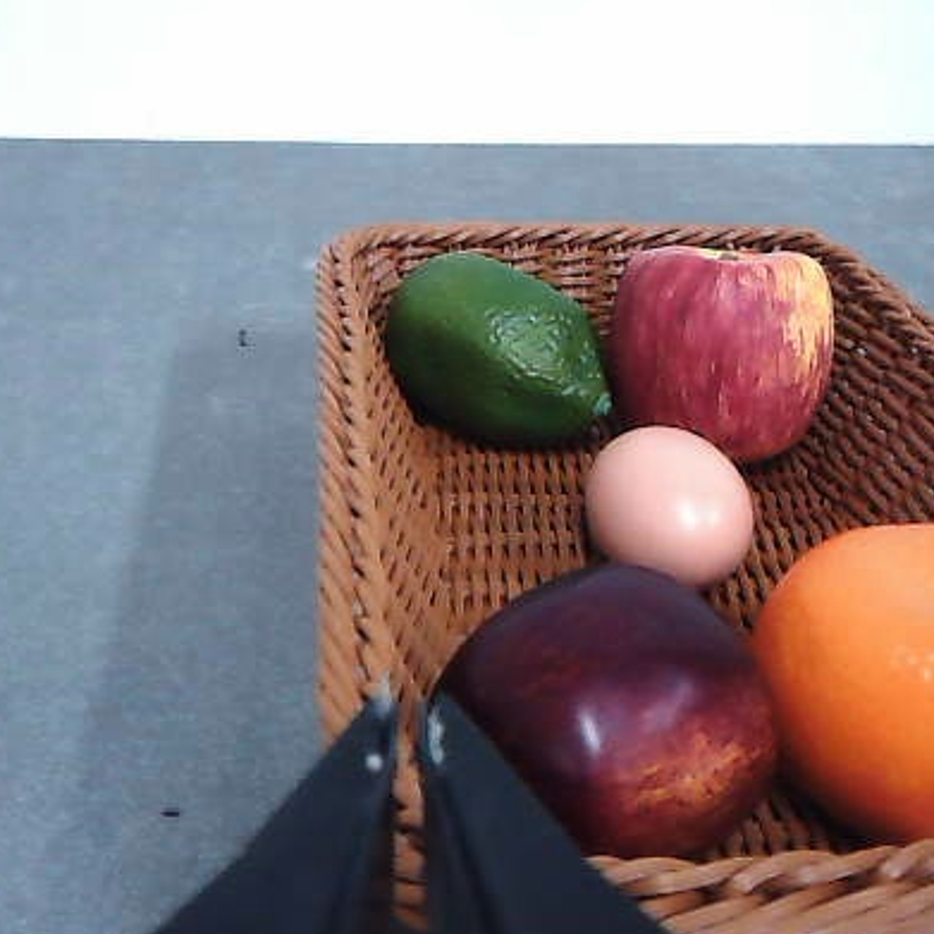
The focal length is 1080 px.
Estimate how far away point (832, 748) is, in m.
0.216
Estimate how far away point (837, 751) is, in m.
0.215
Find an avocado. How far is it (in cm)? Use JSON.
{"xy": [498, 347], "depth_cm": 34.5}
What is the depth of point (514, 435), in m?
0.357
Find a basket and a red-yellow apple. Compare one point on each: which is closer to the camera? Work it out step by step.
Basket: pixel (371, 521), depth ≈ 24.4 cm
Red-yellow apple: pixel (724, 347), depth ≈ 32.7 cm
Depths: 24.4 < 32.7
Closer: basket
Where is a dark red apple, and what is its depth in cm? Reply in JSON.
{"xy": [624, 701], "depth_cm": 19.6}
